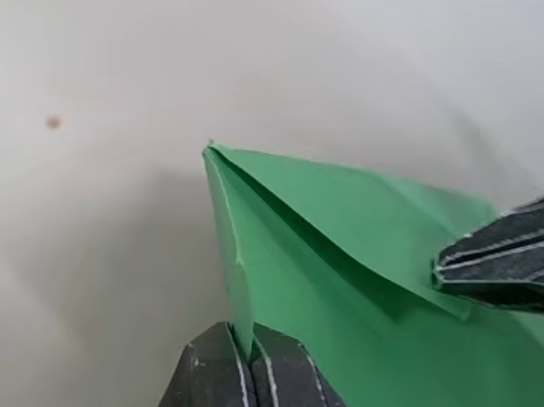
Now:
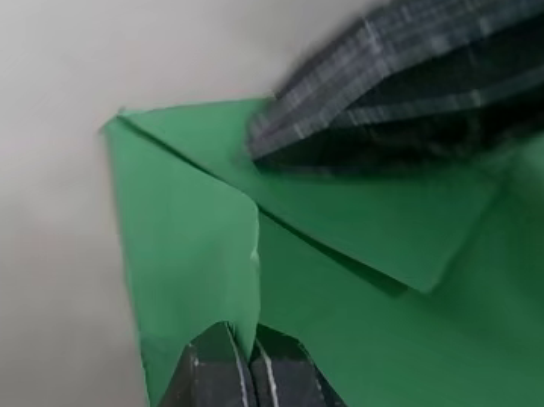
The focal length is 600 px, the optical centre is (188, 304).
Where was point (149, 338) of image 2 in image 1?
hidden
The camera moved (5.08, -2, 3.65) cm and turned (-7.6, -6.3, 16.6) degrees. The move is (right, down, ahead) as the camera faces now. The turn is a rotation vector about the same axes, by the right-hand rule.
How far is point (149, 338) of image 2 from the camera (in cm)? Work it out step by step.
Match in image 1: hidden, so can't triangulate
Estimated depth: about 11.0 cm
